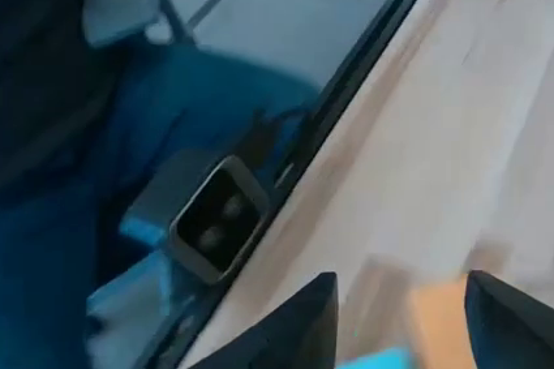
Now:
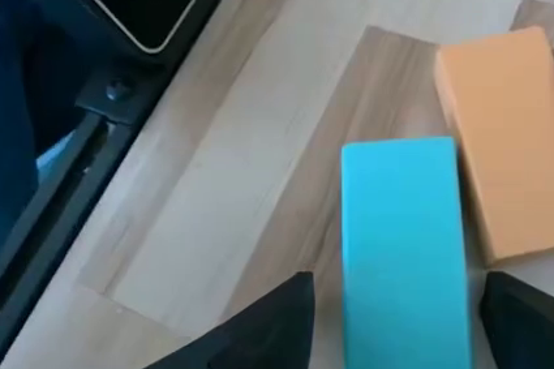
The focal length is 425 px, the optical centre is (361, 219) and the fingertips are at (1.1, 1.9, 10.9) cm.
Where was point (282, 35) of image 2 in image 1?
[309, 259]
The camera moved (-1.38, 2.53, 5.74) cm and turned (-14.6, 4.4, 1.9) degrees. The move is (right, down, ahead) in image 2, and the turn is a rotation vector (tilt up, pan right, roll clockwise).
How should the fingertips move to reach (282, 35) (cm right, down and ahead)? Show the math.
In image 1: (309, 259)
Lens distortion: small
Corrected for the turn = (309, 259) rotated by (14.6, -4.4, -1.9) degrees = (274, 152)
Parallax in y = 152 − 35 = 117 px
Pixels from centre = 152 − 219 = -67 px
Depth = (focal length × move down − pixels from centre × move ahead) / parallax = (425 × 2.53 − (-67) × 5.74) / 117 = (1075.25 − (-384.58)) / 117 = 1459.83 / 117 = 12.5 cm
Right of the camera = (x − centre x) × depth / focal length = (282 − 361) × 12.5 / 425 = -2.3 cm
Down from the camera = (y − centre y) × depth / focal length = (35 − 219) × 12.5 / 425 = -5.4 cm
From the fingertips = (right, down, depth) − fingertips = (-2.3, -5.4, 12.5) − (1.1, 1.9, 10.9) = (-3.4, -7.3, 1.6) cm
Between the fingers? no
